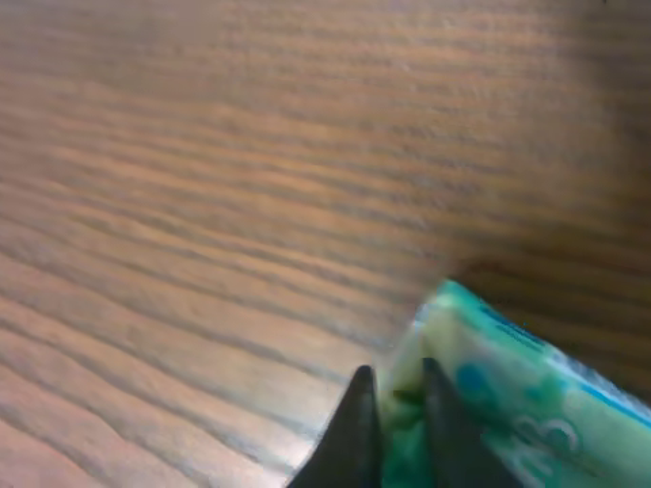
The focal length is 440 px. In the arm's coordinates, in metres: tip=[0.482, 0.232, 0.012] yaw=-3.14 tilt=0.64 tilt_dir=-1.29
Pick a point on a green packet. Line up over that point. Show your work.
Green packet: at (575, 435)
Where the gripper would land: (404, 390)
Error right in the picture ≈ 0.037 m
Error up in the picture ≈ -0.004 m
Picture right, in the arm's axes = (cos(yaw), sin(yaw)) = (cos(-3.14), sin(-3.14)) = (-1.000, -0.002)
Picture up, in the arm's axes = (-sin(yaw), cos(yaw)) = (0.002, -1.000)
Move = error right × picture right + error up × picture up = 0.037 × (-1.000, -0.002) + (-0.004) × (0.002, -1.000) = (-0.037, 0.004) m
Target = tip + move = (0.482, 0.232) + (-0.037, 0.004) = (0.445, 0.236) m
Distance to move = √((-0.037)² + 0.004²) = 0.037 m
Lined up before the move (within 0.02 m)? 0.037 ≥ 0.02, so no
